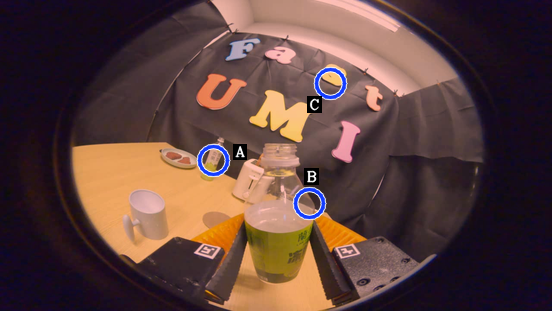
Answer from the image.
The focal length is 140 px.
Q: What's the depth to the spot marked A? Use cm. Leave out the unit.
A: 54.6
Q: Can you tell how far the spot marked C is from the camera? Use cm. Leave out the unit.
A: 81.7
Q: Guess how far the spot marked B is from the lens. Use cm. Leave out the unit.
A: 11.0
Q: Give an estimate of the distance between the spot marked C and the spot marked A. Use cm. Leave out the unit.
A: 94.8
